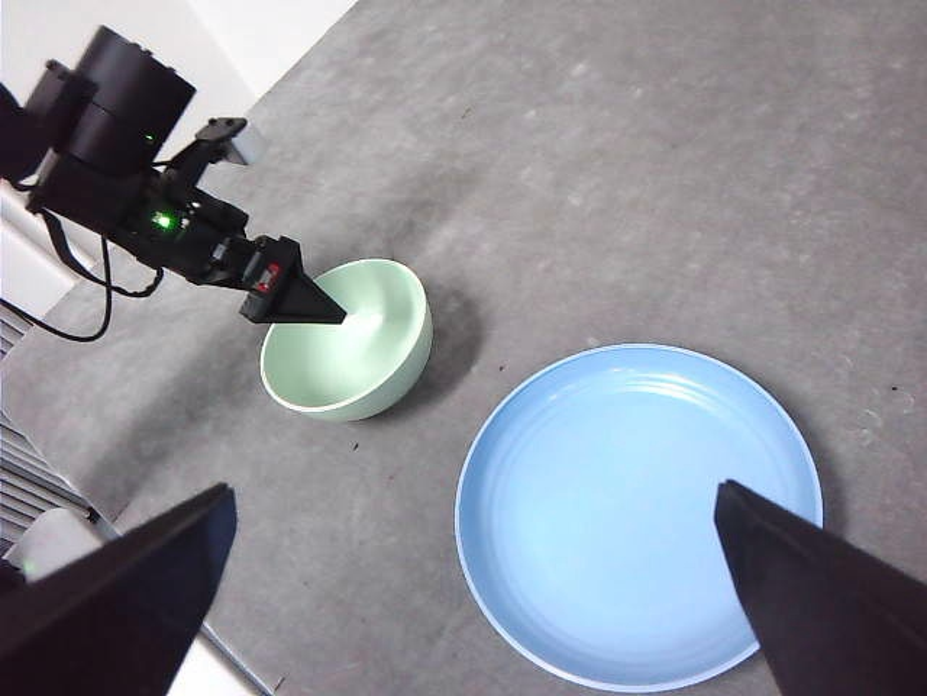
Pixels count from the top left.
the plate at (638, 508) offset left or right of the gripper	9 centimetres to the right.
gripper-frame up/down to the plate at (638, 508)	15 centimetres down.
the plate at (638, 508) along-axis offset from the gripper tips	21 centimetres.
the bowl at (355, 348) lateral offset relative to the gripper	10 centimetres to the left.
